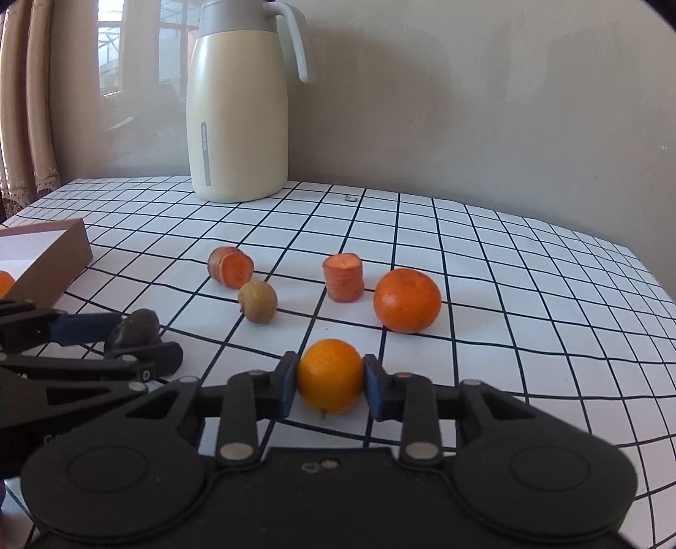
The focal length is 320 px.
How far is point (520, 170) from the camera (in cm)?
37.8
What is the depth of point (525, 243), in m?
0.326
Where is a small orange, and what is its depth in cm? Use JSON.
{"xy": [330, 376], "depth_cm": 12.3}
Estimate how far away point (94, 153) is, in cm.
50.8
